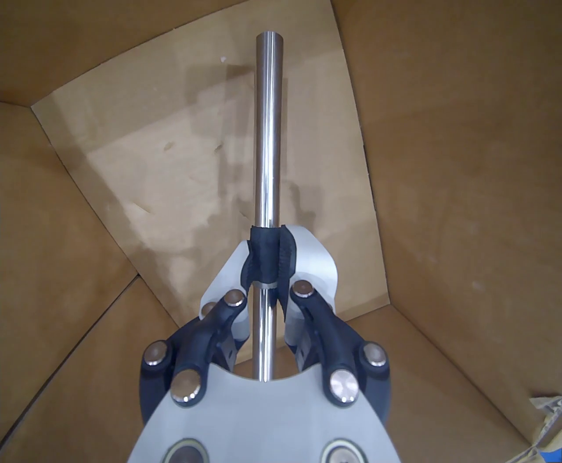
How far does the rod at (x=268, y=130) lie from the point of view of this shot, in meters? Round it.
0.11 meters

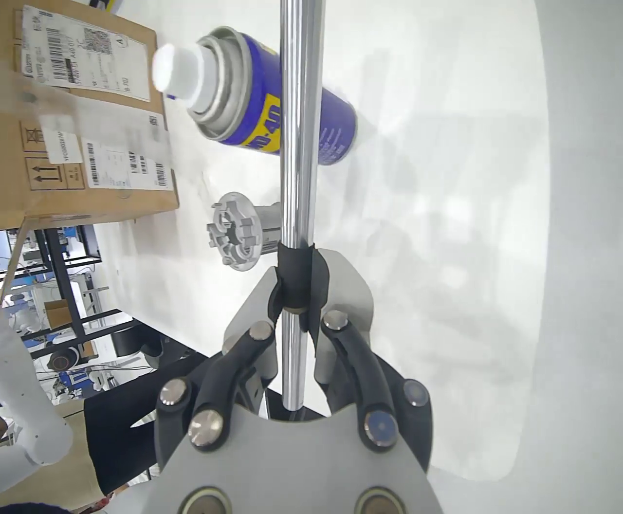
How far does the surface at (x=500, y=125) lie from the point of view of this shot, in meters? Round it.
0.11 meters

